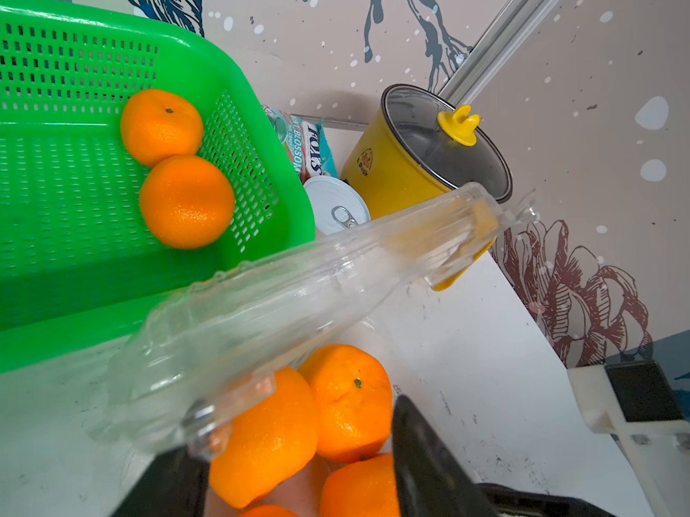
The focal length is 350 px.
The gripper must shift which way to line up with the lid seen at [455, 163], left or right? -> Right
Should the TCP slide left or right to align with the green basket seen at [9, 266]? -> Left
Estimate the distance from the fingertips to the container seen at [410, 163]. [metres] -> 0.283 metres
Estimate the camera's range to the lid seen at [455, 163]. [metres] -> 0.348 metres
Estimate how far from the lens the green basket is. [metres] -> 0.246 metres
